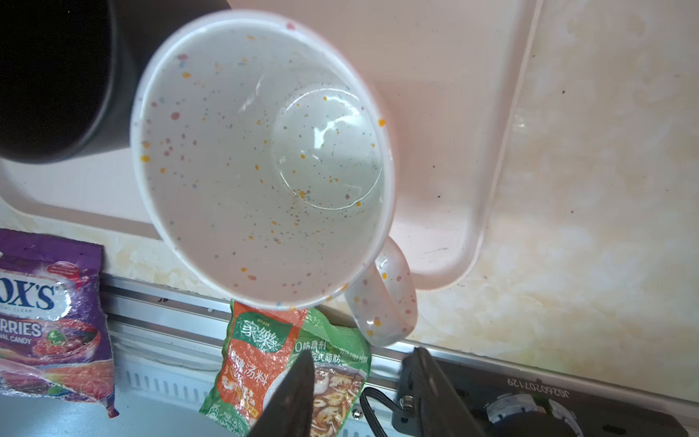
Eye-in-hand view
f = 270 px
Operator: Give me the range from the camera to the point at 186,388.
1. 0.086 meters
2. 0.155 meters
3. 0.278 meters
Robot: 3
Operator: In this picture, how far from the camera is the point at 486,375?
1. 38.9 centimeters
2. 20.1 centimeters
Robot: 2
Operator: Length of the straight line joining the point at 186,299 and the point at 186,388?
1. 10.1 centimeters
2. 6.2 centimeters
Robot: 1
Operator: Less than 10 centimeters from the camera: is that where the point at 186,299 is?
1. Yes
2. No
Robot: 2
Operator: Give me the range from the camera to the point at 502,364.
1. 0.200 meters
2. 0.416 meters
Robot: 1
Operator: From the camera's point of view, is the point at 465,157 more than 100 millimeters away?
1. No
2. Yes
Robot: 2
